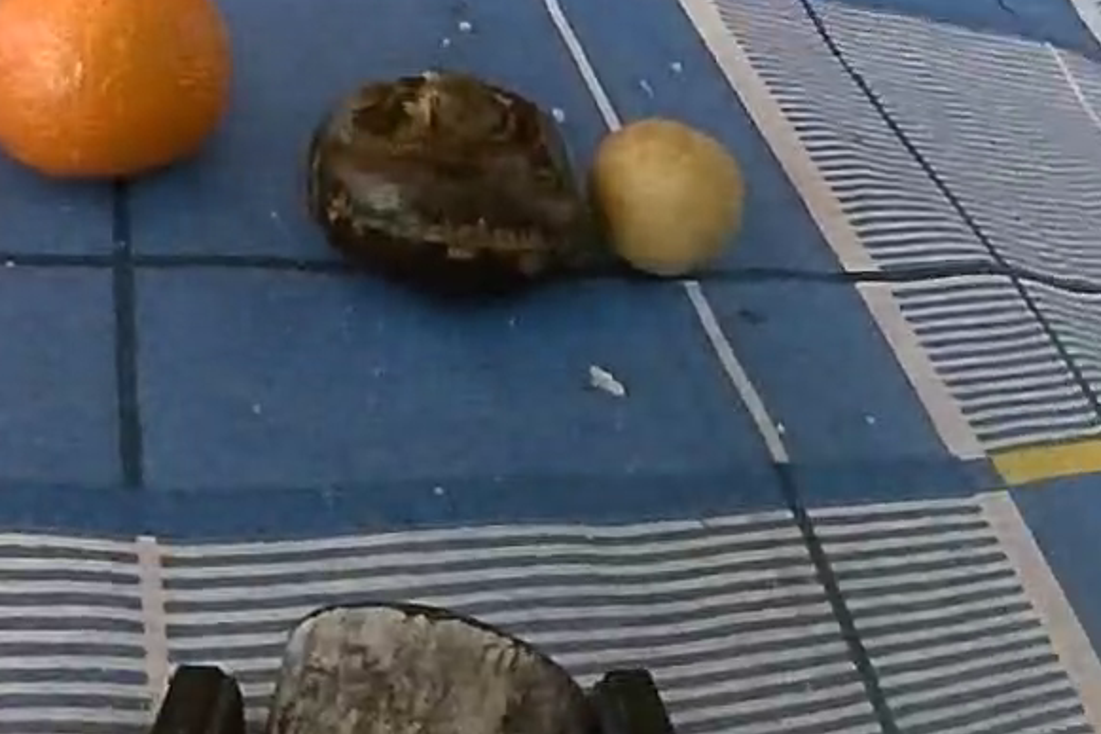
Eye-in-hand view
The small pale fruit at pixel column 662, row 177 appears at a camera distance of 0.18 m.
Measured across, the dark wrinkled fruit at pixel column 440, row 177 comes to 0.04 m.
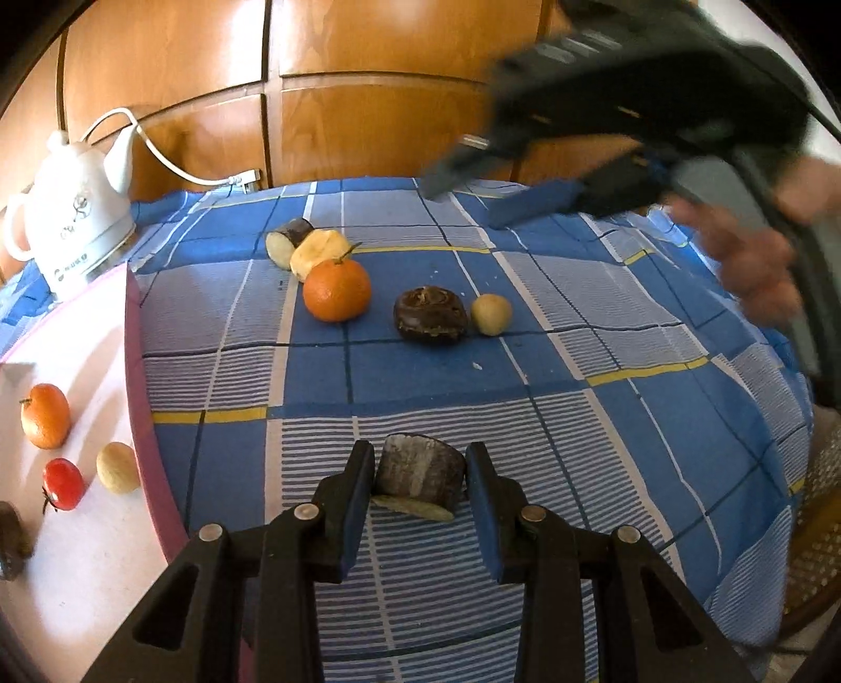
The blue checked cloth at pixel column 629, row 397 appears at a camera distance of 0.17 m.
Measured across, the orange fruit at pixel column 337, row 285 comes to 0.04 m.
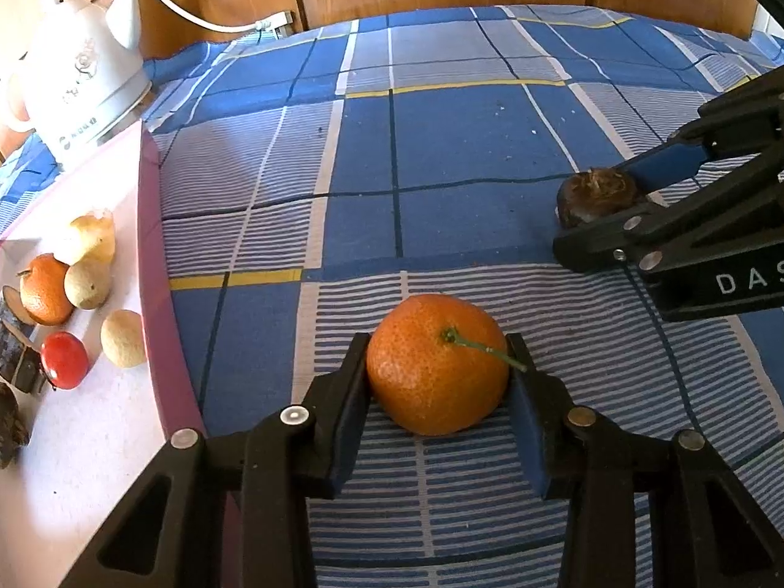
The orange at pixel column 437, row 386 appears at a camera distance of 0.09 m.
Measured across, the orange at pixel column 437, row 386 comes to 0.03 m.
